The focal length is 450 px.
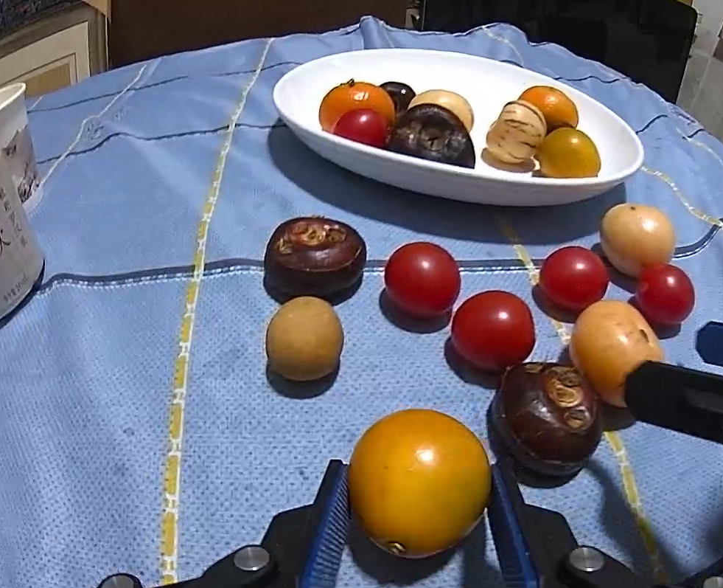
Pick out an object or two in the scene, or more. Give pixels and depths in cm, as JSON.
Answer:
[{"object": "smooth round yellow-orange tomato", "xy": [418, 482], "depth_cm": 9.7}]

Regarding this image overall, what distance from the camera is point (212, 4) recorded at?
1.022 meters

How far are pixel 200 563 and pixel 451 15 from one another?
3636 mm

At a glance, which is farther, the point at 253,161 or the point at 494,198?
the point at 253,161

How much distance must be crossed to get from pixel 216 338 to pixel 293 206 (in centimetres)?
9.4

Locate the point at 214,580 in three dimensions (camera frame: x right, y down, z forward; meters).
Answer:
(-0.028, 0.050, 0.067)

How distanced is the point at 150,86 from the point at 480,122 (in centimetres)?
35.4

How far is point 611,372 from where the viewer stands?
13.9 cm

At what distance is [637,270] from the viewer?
0.650ft

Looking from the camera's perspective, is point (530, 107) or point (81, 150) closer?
point (530, 107)

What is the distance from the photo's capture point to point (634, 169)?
22.8 cm

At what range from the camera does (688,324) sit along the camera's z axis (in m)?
0.189

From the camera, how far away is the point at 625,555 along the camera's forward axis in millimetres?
112

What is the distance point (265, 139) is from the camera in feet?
0.997

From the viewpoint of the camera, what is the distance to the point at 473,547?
0.119 metres

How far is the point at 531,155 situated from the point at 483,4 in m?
3.300

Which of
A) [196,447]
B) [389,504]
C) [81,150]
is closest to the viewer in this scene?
[389,504]

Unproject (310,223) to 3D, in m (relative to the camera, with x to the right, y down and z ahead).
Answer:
(-0.022, -0.030, 0.194)
